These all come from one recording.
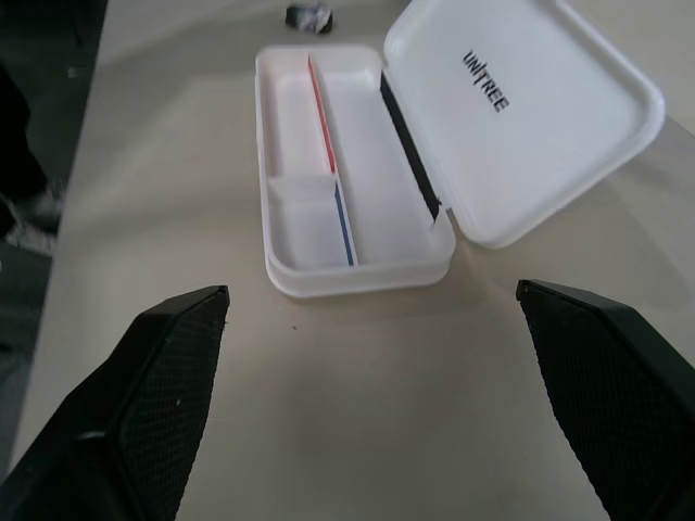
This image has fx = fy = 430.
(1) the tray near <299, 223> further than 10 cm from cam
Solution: Yes
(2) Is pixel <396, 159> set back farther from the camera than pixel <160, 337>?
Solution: Yes
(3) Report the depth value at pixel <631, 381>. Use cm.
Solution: 6.4 cm
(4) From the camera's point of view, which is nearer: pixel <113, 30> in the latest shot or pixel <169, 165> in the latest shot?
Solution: Pixel <169, 165> in the latest shot
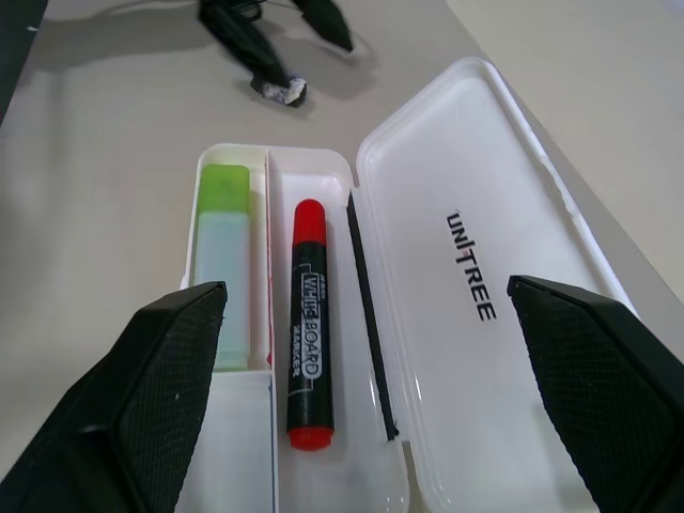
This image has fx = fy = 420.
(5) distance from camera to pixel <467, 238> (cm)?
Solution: 18.3 cm
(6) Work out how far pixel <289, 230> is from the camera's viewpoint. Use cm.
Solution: 23.3 cm
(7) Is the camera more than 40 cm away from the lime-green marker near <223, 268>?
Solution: No
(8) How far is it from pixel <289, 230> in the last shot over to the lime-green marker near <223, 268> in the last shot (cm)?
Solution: 4.8 cm
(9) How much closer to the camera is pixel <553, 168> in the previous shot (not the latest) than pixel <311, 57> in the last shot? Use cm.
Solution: 18.3 cm
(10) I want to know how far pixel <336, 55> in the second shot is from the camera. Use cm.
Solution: 36.7 cm
